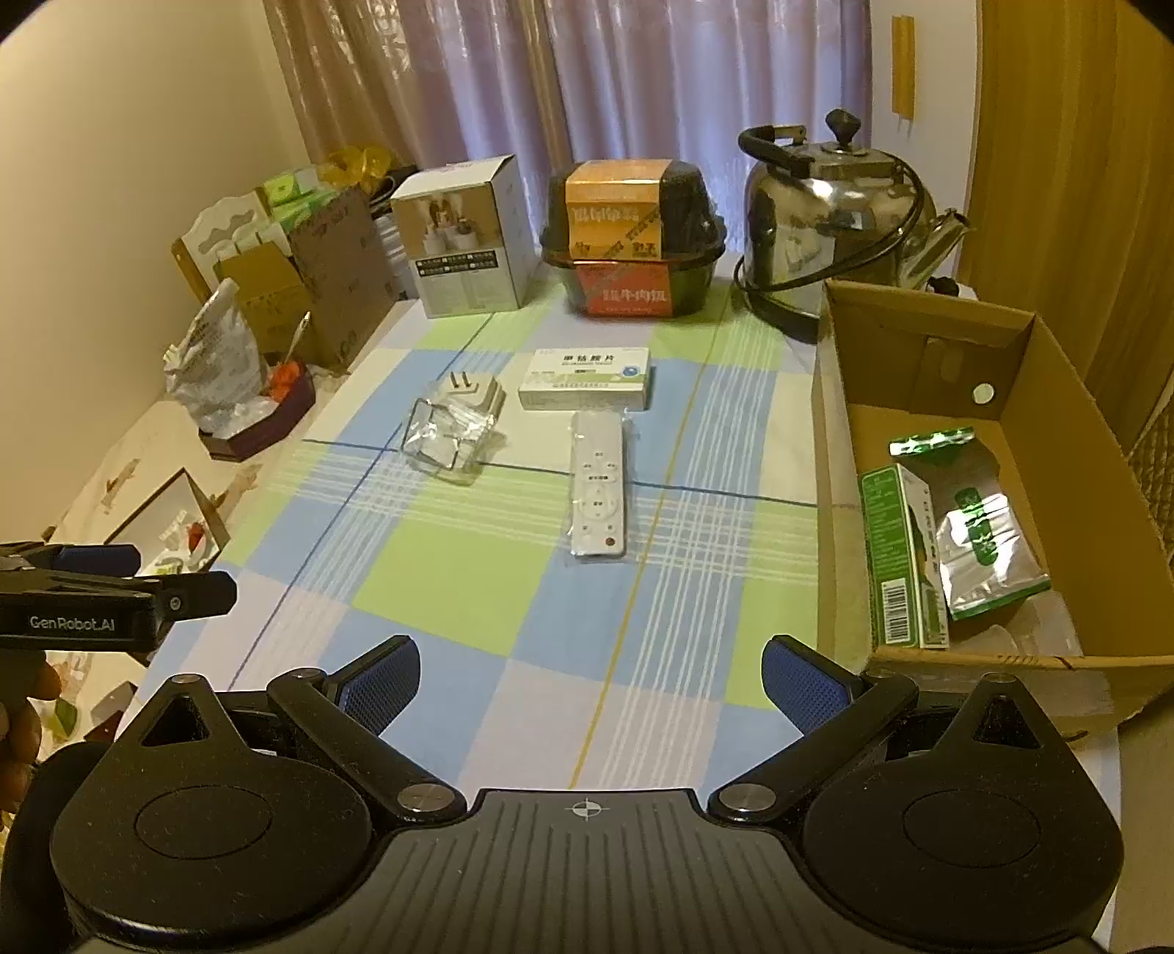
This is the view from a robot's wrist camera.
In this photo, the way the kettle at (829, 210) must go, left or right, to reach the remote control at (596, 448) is left.
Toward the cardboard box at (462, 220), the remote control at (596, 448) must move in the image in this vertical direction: up.
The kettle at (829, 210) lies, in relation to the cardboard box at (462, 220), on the right side of it in the image.
